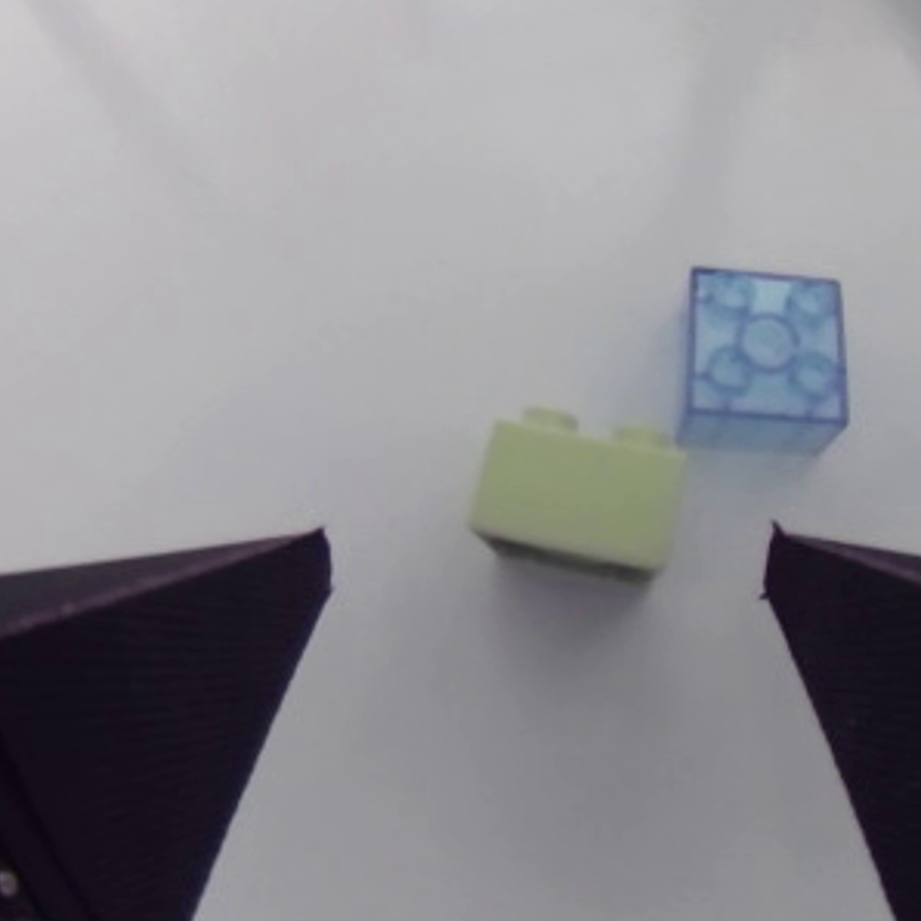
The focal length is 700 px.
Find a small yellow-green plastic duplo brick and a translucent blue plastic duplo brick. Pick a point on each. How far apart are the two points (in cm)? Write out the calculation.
Small yellow-green plastic duplo brick: at (579, 492), depth ≈ 10.8 cm
Translucent blue plastic duplo brick: at (764, 347), depth ≈ 12.8 cm
Offset across the image ≈ 4.3 cm
Depth offset = 12.8 − 10.8 = 2.0 cm
Straight-line distance = √(offset across the image² + depth offset²) = √(4.3² + 2.0²) = 4.7 cm
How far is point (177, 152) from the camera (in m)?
0.187
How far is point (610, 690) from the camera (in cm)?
12.4
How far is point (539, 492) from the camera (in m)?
0.108
